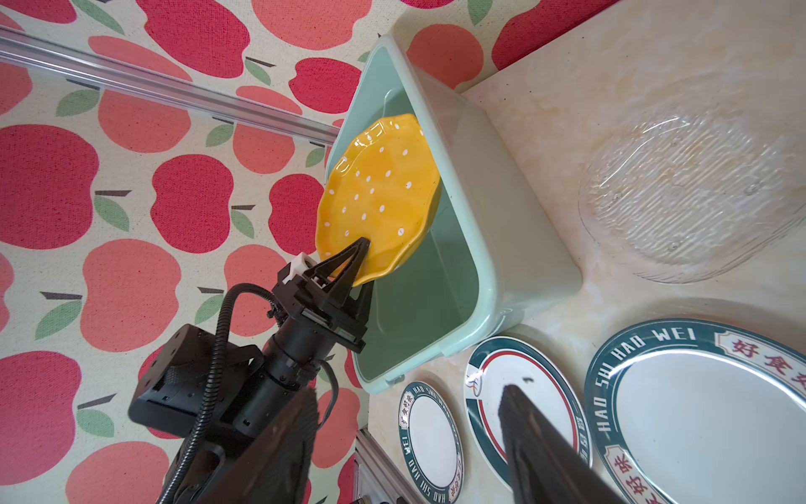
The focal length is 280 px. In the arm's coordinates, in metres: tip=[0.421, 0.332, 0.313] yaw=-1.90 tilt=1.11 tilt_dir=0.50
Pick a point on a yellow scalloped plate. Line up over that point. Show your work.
Yellow scalloped plate: pixel (379, 202)
Going straight down, the gripper lands at: (667, 333)
Error right in the picture ≈ -0.201 m
Error up in the picture ≈ 0.136 m
Picture right, in the arm's axes = (cos(yaw), sin(yaw)) = (cos(-1.90), sin(-1.90)) = (-0.323, -0.946)
Picture up, in the arm's axes = (-sin(yaw), cos(yaw)) = (0.946, -0.323)
Move = error right × picture right + error up × picture up = -0.201 × (-0.323, -0.946) + 0.136 × (0.946, -0.323) = (0.194, 0.146) m
New position = tip + move = (0.421, 0.332) + (0.194, 0.146) = (0.615, 0.478) m
Distance to move = √(0.194² + 0.146²) = 0.243 m
Lined up before moving (within 0.02 m)? 0.243 ≥ 0.02, so no
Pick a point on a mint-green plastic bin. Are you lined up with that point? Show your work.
Mint-green plastic bin: pixel (491, 263)
Going straight down, the gripper lands at: (667, 333)
Error right in the picture ≈ -0.047 m
Error up in the picture ≈ 0.054 m
Picture right, in the arm's axes = (cos(yaw), sin(yaw)) = (cos(-1.90), sin(-1.90)) = (-0.323, -0.946)
Picture up, in the arm's axes = (-sin(yaw), cos(yaw)) = (0.946, -0.323)
Move = error right × picture right + error up × picture up = -0.047 × (-0.323, -0.946) + 0.054 × (0.946, -0.323) = (0.066, 0.027) m
New position = tip + move = (0.421, 0.332) + (0.066, 0.027) = (0.487, 0.359) m
Distance to move = √(0.066² + 0.027²) = 0.071 m
Lined up (within 0.02 m)? 0.071 ≥ 0.02, so no
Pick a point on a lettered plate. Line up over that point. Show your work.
Lettered plate: pixel (695, 391)
Going straight down, the gripper lands at: (667, 333)
Error right in the picture ≈ 0.010 m
Error up in the picture ≈ -0.044 m
Picture right, in the arm's axes = (cos(yaw), sin(yaw)) = (cos(-1.90), sin(-1.90)) = (-0.323, -0.946)
Picture up, in the arm's axes = (-sin(yaw), cos(yaw)) = (0.946, -0.323)
Move = error right × picture right + error up × picture up = 0.010 × (-0.323, -0.946) + (-0.044) × (0.946, -0.323) = (-0.045, 0.005) m
New position = tip + move = (0.421, 0.332) + (-0.045, 0.005) = (0.376, 0.337) m
Distance to move = √((-0.045)² + 0.005²) = 0.045 m
Lined up before moving (within 0.02 m)? 0.045 ≥ 0.02, so no
